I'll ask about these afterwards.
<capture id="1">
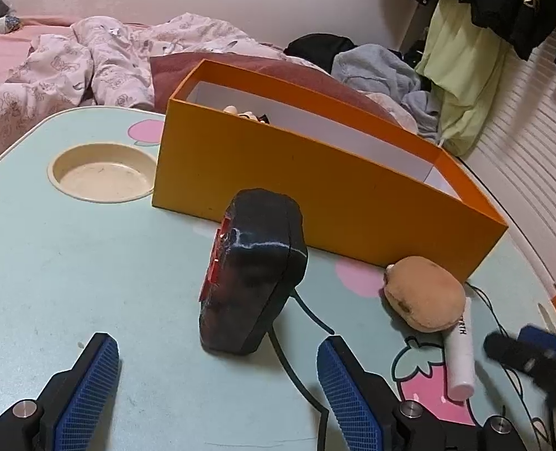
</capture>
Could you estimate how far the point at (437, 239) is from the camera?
20.8 cm
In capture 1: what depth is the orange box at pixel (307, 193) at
18.6 cm
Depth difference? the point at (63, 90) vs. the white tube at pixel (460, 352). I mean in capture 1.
25.1 cm
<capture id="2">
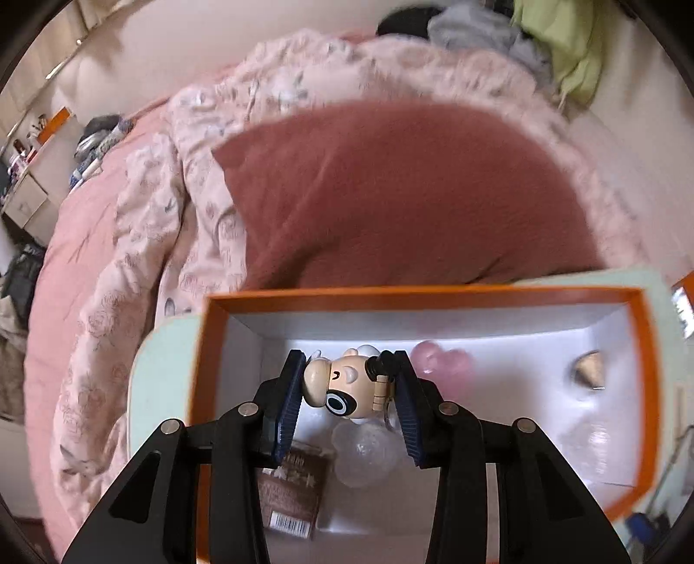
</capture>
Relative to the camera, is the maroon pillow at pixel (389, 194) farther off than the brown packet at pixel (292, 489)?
Yep
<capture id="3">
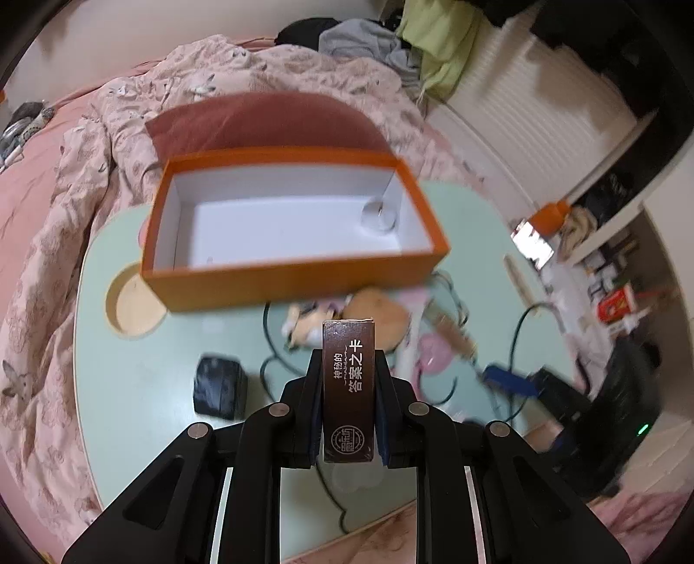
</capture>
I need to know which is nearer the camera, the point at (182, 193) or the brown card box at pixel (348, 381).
The brown card box at pixel (348, 381)
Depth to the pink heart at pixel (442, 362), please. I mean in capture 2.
13.7 cm
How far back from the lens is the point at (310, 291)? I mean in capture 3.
21.0 cm
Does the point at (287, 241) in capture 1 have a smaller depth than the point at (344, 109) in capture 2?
Yep
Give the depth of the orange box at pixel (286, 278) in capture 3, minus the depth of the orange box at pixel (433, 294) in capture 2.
8.4 cm
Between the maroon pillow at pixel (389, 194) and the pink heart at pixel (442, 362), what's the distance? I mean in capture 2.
9.6 cm
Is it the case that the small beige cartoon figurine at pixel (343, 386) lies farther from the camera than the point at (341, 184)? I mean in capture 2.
Nope
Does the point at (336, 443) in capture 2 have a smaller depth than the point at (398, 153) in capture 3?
Yep
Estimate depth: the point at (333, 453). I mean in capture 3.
8.6 cm
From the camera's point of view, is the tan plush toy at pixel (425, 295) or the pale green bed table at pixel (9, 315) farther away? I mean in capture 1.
The tan plush toy
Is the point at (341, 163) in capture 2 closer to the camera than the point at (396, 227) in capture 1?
Yep
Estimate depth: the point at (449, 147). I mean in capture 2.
13.8 cm
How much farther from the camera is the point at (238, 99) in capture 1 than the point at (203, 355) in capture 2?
16.9 cm
